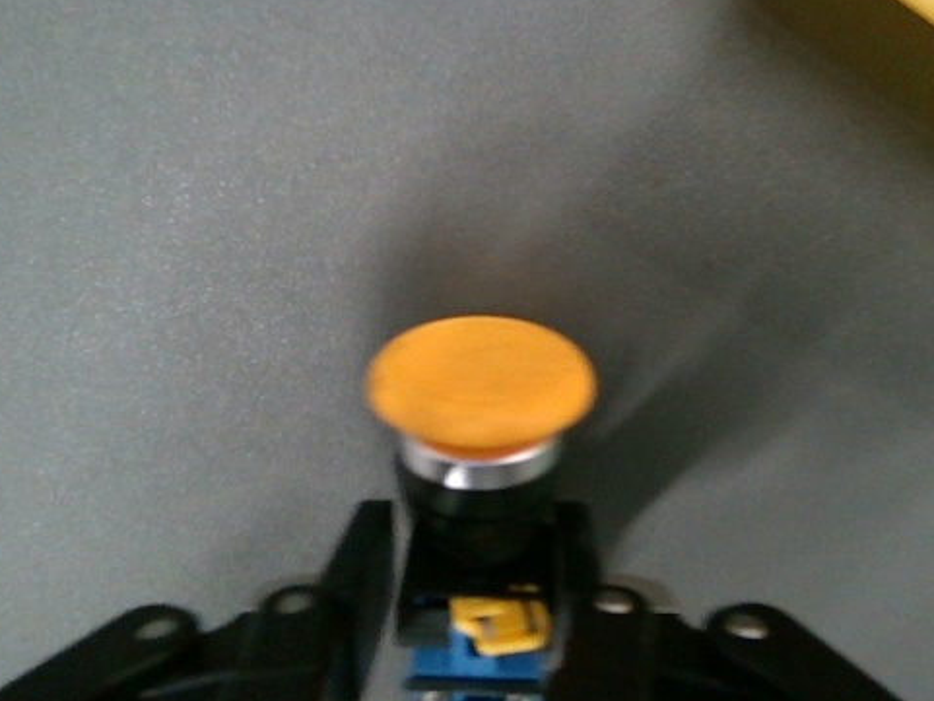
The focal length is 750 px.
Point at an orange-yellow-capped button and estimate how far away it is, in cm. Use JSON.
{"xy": [474, 385], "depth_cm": 12.6}
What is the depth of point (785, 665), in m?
0.099
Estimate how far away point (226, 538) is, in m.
0.167
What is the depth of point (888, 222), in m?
0.138
